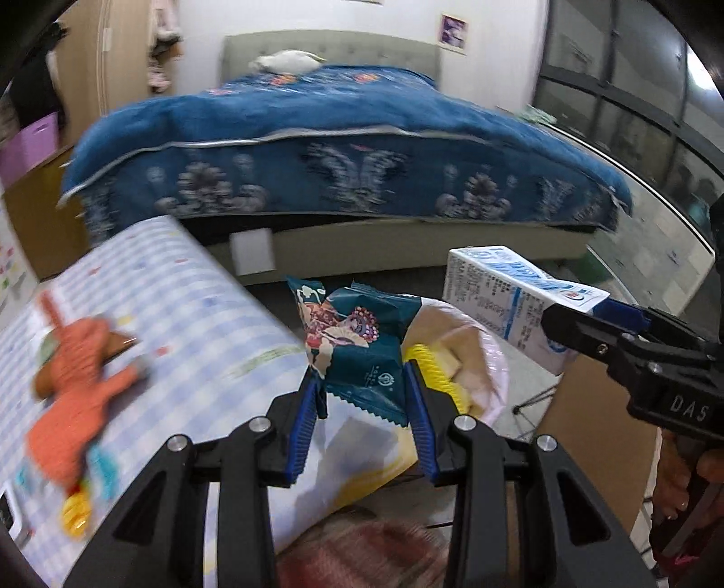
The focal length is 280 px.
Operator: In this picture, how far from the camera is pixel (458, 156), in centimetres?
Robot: 49.9 centimetres
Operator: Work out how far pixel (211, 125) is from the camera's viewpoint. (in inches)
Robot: 13.4 inches
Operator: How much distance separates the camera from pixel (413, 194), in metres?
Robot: 0.554 metres
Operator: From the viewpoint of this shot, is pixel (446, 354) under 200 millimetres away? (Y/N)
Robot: N
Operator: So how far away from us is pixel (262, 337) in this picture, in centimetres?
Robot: 22.9 centimetres
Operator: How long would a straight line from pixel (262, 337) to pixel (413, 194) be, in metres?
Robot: 0.462 metres
